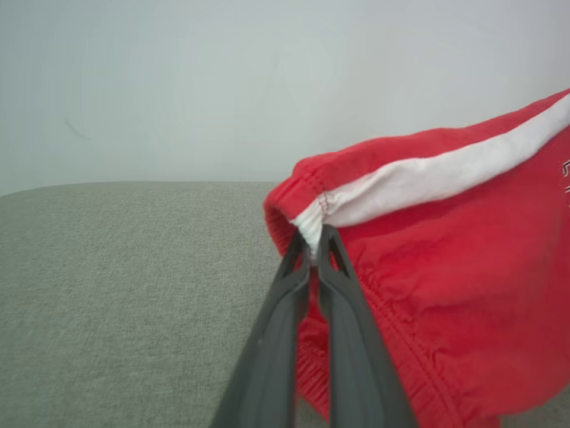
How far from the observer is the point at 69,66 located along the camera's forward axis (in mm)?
381

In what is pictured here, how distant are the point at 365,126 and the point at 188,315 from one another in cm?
40.3

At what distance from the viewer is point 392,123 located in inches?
18.57

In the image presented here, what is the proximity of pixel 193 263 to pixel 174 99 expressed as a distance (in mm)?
296

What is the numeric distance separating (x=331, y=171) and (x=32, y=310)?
20.2 cm

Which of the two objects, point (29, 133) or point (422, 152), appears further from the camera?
point (29, 133)

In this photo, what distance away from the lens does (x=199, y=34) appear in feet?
1.239

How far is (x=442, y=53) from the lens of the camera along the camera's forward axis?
16.53 inches

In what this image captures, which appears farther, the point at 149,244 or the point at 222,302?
the point at 149,244

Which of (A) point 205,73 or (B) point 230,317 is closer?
(B) point 230,317

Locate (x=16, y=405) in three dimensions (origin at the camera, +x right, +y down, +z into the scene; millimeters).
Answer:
(-127, 90, 137)

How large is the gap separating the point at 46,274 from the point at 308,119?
37.0 centimetres

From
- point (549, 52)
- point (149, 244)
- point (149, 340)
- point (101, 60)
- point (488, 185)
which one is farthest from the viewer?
point (549, 52)

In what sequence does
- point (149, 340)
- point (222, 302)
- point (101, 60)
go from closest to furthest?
point (149, 340)
point (222, 302)
point (101, 60)

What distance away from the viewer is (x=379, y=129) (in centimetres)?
47.3

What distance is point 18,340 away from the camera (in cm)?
16.5

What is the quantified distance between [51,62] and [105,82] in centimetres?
6.7

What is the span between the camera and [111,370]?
5.97 inches

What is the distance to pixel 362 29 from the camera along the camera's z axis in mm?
393

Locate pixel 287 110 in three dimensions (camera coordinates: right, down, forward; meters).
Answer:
(0.003, -0.159, 0.441)

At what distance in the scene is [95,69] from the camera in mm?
386

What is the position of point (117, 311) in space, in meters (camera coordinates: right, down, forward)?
(-0.100, 0.059, 0.180)

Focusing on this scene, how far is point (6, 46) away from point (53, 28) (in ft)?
0.218
